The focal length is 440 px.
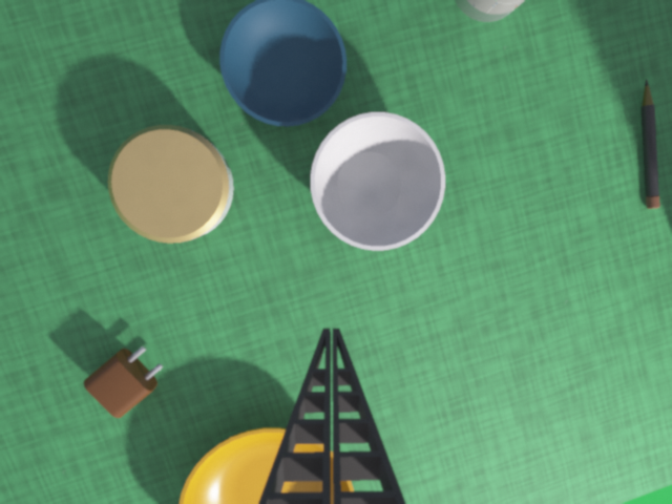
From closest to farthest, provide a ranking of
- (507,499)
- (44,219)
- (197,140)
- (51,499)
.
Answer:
1. (197,140)
2. (44,219)
3. (51,499)
4. (507,499)

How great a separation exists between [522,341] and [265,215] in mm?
253

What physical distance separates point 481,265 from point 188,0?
318 millimetres

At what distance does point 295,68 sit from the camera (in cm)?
34.8

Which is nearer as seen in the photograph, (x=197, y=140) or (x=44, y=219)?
(x=197, y=140)

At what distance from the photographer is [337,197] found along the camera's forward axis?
360 millimetres

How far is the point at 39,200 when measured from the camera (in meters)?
0.342

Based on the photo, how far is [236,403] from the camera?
0.375 m

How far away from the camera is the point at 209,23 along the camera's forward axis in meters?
0.342

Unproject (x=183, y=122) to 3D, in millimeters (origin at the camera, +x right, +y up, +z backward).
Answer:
(-120, 102, -347)

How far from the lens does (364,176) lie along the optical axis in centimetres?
36.3

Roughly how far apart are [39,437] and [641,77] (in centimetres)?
58.9

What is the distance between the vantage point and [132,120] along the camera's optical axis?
34.3 centimetres

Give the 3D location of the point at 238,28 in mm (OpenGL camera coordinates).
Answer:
(-72, 165, -327)

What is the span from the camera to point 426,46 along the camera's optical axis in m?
0.361

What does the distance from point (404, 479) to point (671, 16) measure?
46.6 centimetres

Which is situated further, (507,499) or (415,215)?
(507,499)
